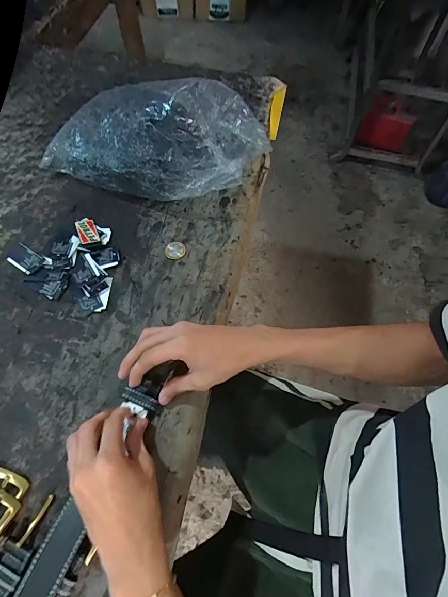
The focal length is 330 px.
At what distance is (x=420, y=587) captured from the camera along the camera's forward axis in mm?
281

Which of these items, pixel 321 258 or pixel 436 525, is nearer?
pixel 436 525

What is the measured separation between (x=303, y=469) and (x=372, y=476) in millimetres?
99

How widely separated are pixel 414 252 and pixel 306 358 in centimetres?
138.3

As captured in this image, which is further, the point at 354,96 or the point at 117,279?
the point at 354,96

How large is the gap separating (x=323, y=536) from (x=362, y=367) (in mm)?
188

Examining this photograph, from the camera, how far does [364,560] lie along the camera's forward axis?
1.018 ft

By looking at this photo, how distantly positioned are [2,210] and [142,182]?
0.229 meters

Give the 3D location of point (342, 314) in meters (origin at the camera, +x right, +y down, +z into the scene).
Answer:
(0.476, 0.063, 1.341)

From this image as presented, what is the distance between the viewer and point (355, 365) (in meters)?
0.378

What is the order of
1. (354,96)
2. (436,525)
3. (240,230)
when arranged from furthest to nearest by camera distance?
(354,96), (240,230), (436,525)

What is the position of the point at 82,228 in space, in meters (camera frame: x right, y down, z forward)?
(-0.206, -0.103, 0.486)

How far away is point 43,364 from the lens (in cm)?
40.5

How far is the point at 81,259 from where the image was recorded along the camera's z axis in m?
0.463

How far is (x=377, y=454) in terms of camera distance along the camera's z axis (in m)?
0.355

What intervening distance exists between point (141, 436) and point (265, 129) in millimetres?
540

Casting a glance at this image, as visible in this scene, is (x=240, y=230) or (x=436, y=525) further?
(x=240, y=230)

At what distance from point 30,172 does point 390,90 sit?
145.9 centimetres

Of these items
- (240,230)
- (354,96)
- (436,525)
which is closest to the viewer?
(436,525)

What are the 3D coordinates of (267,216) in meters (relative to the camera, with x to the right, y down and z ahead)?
(0.197, -0.370, 1.509)

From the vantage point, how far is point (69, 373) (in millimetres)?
401

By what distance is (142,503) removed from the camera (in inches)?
11.34

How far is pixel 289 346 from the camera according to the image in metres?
0.371
